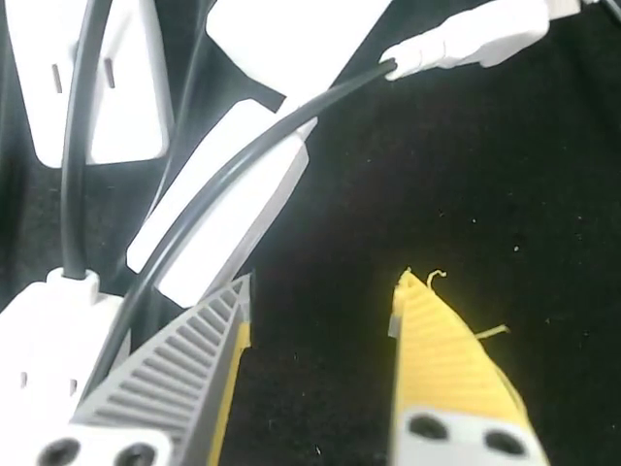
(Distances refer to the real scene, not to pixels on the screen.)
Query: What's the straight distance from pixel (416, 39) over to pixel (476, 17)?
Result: 2 cm
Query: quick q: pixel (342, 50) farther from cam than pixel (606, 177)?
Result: no
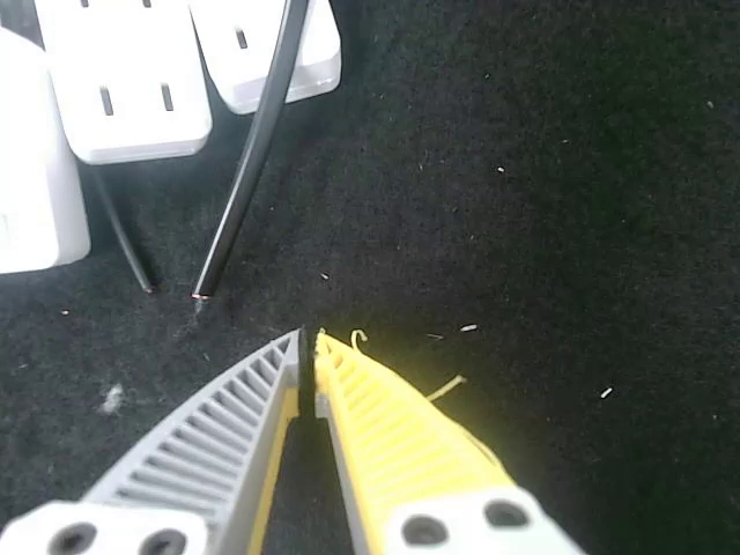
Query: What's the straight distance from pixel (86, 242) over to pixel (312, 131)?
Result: 7 cm
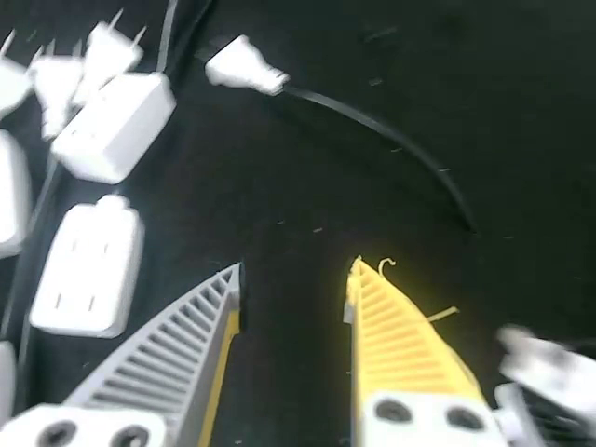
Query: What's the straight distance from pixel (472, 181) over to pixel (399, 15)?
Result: 12 cm
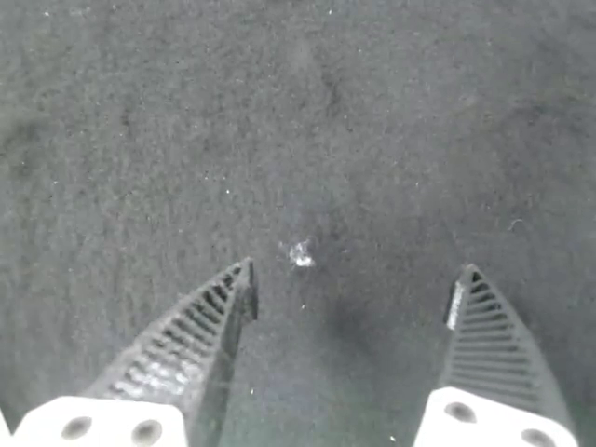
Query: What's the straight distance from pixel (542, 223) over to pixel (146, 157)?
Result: 15 cm
